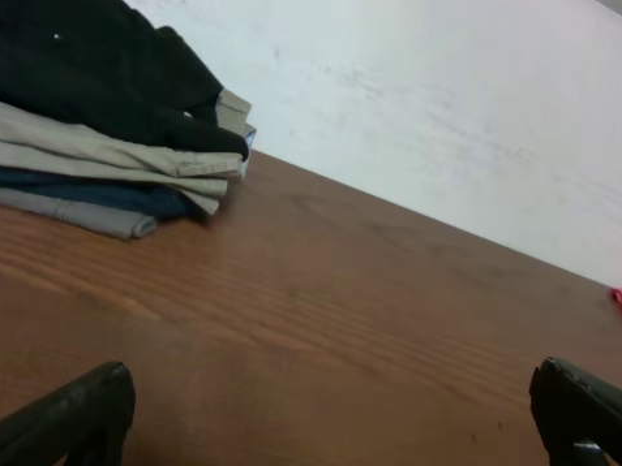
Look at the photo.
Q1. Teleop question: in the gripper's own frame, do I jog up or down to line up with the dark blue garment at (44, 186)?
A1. down

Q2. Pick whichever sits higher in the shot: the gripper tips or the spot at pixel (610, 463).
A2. the gripper tips

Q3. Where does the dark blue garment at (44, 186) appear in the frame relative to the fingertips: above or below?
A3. above

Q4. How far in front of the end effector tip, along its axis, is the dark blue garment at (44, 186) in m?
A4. 0.231 m

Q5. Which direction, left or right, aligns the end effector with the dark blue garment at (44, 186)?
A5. left

